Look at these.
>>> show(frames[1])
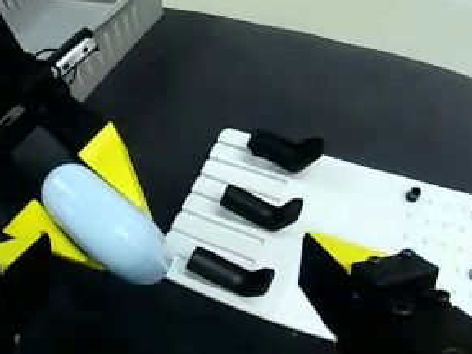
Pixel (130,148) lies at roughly 35.0 centimeters from the camera.
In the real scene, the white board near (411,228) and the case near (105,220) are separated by 26.7 centimeters, point to point.
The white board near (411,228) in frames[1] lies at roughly 28.0 centimeters from the camera.
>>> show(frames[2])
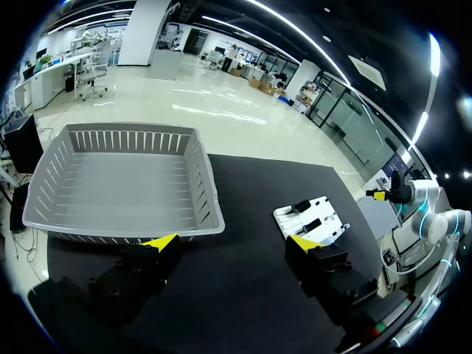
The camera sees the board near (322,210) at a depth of 45.4 centimeters.
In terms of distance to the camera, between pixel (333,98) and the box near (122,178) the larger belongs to pixel (333,98).
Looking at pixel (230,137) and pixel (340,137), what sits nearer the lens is pixel (230,137).
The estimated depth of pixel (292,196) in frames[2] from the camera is 43.8 centimeters.
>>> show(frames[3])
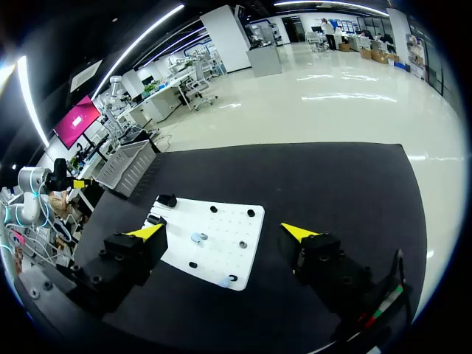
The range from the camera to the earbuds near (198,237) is 28.0 centimeters.
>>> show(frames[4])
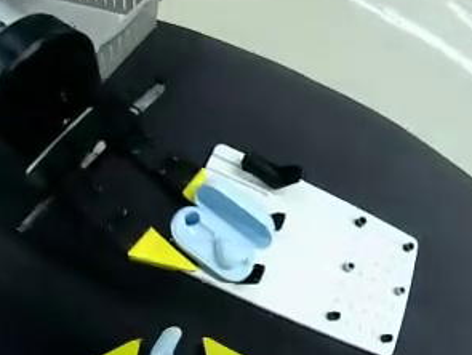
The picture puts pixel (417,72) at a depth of 181.4 centimeters.
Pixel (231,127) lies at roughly 43.0 centimeters from the camera.
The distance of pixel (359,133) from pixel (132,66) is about 33.7 centimeters.
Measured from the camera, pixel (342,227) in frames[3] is 19.4 centimeters away.
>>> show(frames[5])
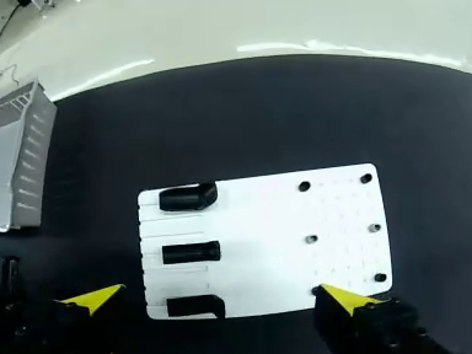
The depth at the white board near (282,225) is 28.4 centimeters.
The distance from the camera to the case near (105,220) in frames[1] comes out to 10.6 centimeters.
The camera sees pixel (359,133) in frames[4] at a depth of 46.7 centimeters.
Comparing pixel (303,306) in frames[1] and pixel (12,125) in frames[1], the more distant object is pixel (303,306) in frames[1].
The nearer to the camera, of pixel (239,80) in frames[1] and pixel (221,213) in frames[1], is pixel (221,213) in frames[1].
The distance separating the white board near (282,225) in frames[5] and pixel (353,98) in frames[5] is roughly 20.5 centimeters.
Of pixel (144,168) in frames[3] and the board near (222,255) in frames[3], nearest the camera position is the board near (222,255) in frames[3].
